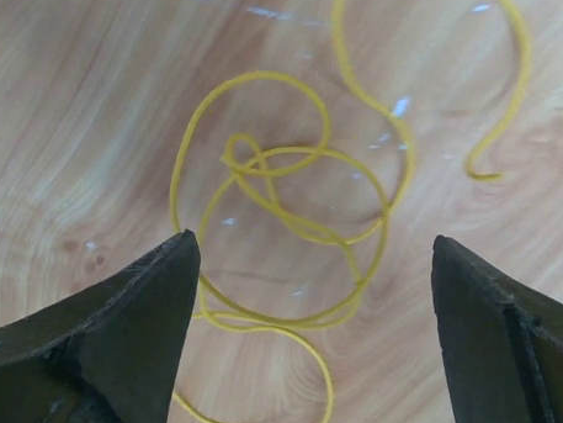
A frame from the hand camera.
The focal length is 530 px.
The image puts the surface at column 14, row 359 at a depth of 6.8 cm.
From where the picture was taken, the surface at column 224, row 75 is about 16.4 cm away.
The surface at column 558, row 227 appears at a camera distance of 18.8 cm.
